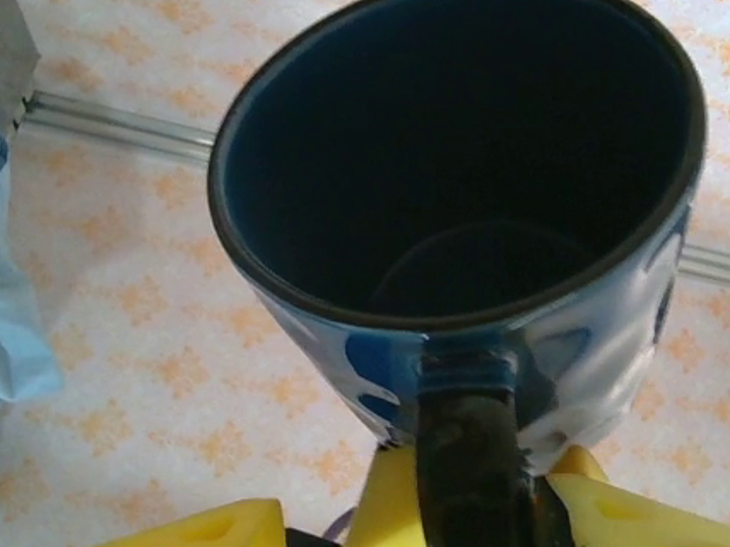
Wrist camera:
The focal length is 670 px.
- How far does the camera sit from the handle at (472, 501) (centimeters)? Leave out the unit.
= 9.4
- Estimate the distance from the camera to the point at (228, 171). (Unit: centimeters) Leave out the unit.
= 12.8
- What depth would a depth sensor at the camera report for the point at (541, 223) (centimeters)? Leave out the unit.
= 17.9
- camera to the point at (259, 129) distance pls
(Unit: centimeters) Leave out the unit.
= 13.8
